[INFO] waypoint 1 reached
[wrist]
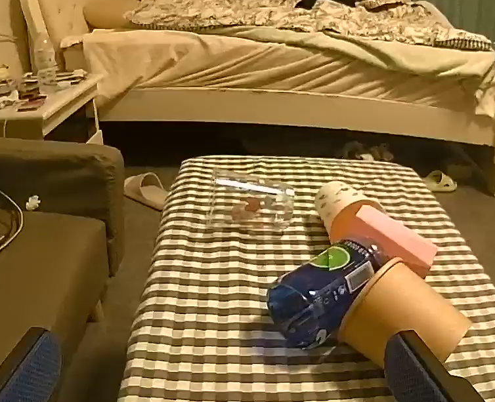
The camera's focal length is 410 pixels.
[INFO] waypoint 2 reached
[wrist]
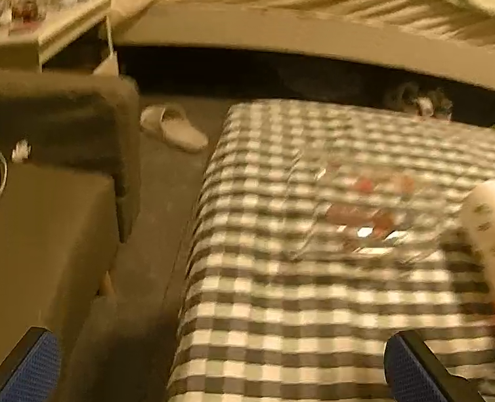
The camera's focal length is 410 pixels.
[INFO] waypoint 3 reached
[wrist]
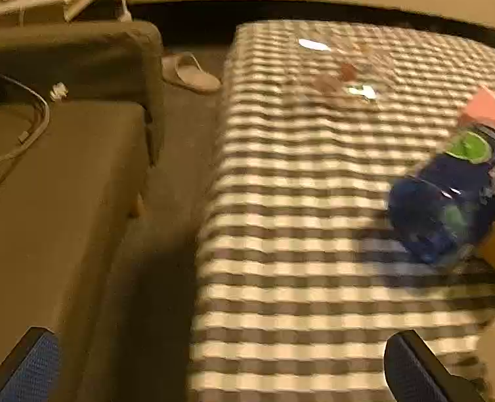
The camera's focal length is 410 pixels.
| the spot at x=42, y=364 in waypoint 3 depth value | 0.09 m |
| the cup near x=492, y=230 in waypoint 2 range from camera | 0.24 m |
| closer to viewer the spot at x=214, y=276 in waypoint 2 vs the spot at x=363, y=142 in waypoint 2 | the spot at x=214, y=276 in waypoint 2 |
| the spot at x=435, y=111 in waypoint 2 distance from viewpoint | 1.40 m |
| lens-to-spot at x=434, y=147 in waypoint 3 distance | 0.34 m |
